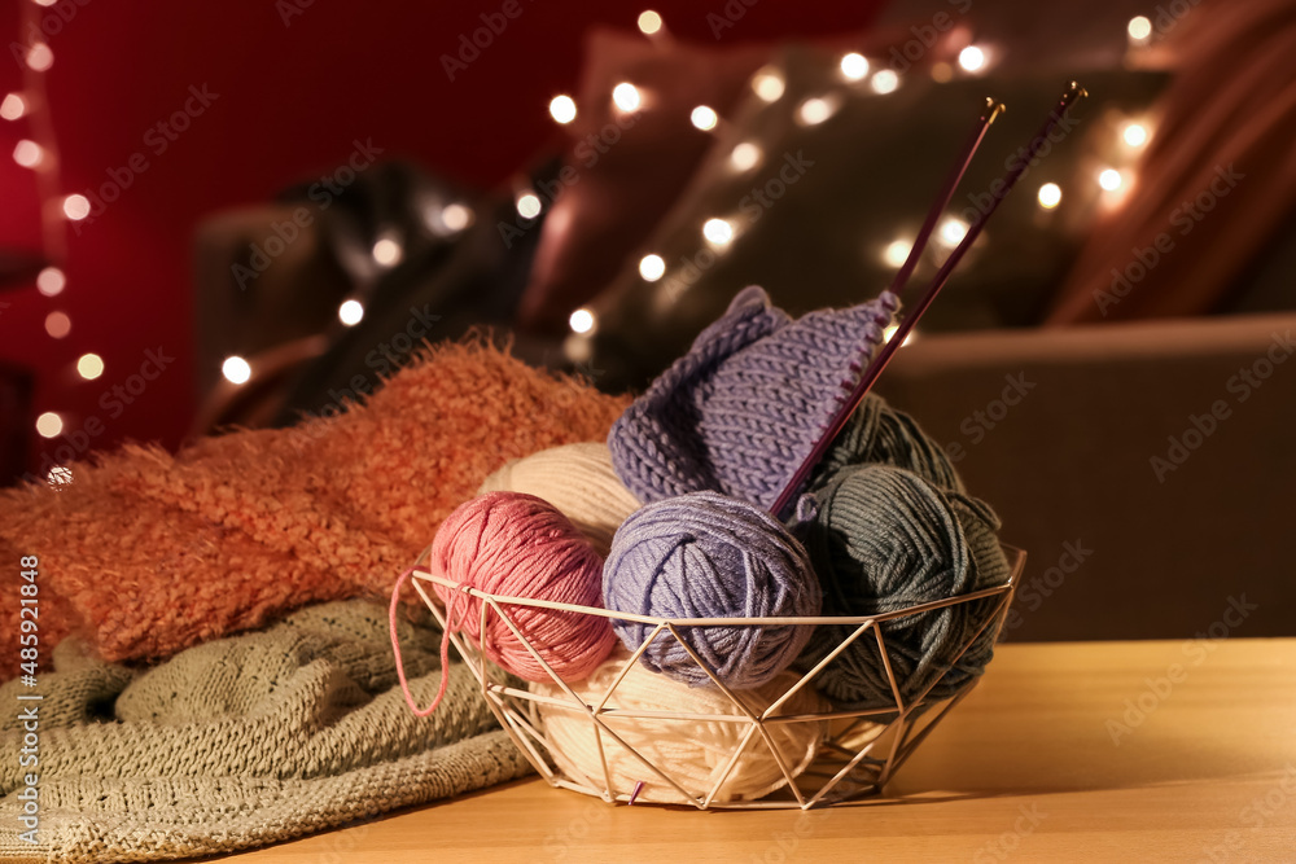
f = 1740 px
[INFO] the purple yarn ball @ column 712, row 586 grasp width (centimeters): 9
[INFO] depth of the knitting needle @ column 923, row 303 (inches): 31
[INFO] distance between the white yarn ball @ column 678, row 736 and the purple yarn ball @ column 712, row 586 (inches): 4
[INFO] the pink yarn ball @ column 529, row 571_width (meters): 0.09
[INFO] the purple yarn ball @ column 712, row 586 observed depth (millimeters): 732
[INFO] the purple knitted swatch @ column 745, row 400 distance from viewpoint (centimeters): 84
